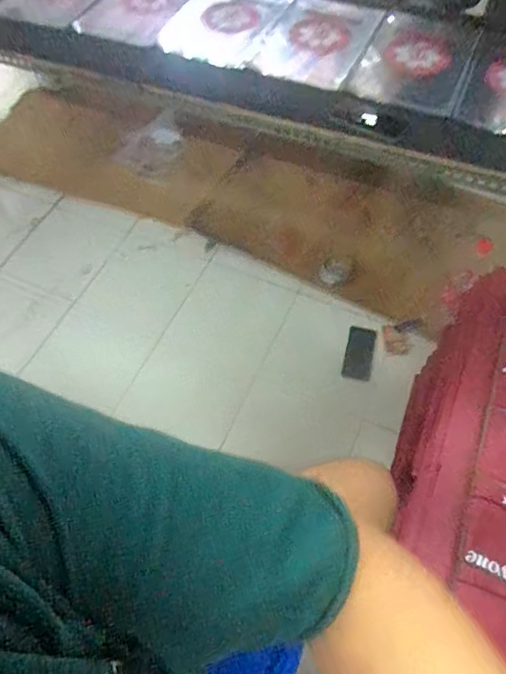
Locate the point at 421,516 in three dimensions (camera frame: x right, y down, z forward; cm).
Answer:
(21.5, 23.0, 59.7)

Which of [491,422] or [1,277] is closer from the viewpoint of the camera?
[491,422]

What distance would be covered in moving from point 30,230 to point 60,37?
0.578 metres

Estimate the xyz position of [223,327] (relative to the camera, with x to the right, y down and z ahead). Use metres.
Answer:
(-0.093, -0.030, 1.473)

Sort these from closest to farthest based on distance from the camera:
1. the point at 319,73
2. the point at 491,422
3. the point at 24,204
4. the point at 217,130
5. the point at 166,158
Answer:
the point at 491,422 → the point at 319,73 → the point at 217,130 → the point at 24,204 → the point at 166,158

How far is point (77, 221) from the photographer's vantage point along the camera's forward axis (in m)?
1.538

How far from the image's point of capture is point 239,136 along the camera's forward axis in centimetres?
135.1

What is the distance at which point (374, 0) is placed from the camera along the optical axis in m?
1.195

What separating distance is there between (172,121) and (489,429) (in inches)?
53.13

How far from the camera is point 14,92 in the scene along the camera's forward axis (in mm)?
2047

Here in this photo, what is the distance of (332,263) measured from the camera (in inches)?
58.40

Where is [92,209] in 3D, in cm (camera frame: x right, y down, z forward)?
(-53.9, -43.1, 157.4)

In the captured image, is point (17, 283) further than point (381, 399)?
Yes

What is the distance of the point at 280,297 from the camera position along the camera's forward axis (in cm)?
148.8

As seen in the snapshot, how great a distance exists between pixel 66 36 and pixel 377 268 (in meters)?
1.147

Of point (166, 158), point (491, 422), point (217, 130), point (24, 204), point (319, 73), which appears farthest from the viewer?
point (166, 158)

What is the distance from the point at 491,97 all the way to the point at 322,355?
821 mm

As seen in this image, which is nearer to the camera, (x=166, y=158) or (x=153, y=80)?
(x=153, y=80)

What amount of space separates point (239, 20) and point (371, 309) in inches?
34.65

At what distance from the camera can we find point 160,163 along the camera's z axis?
6.051 feet

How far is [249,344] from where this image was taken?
145.3cm

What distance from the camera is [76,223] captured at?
1.530m

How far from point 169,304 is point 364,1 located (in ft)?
3.241
